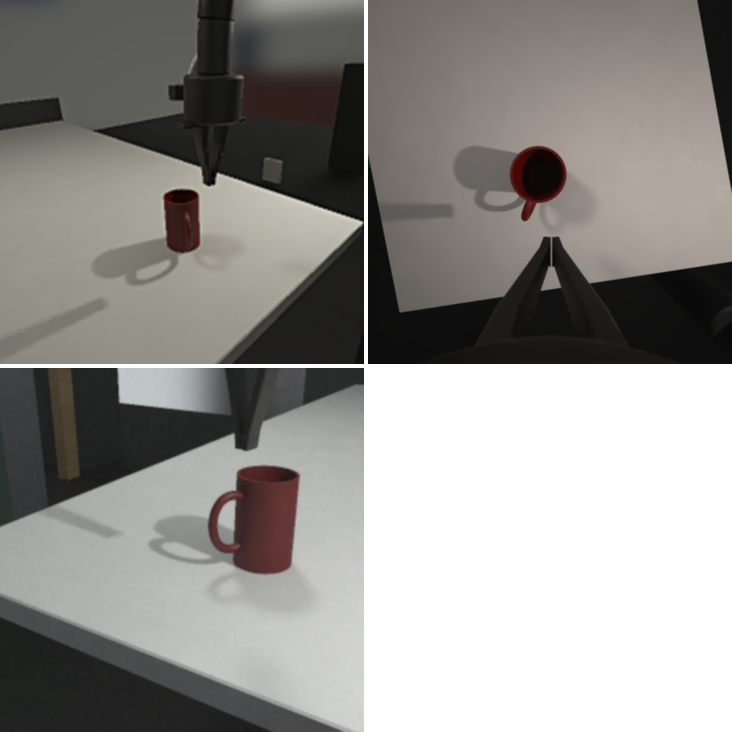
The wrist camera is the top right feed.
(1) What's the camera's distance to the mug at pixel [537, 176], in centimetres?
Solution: Roughly 26.3 cm from the viewpoint.
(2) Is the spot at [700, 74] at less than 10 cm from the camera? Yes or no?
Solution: No
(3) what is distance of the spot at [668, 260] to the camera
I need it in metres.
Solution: Maybe 0.259 m.
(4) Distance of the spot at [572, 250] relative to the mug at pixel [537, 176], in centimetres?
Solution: Looks like 14.9 cm.
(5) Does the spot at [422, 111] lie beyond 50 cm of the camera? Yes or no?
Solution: No
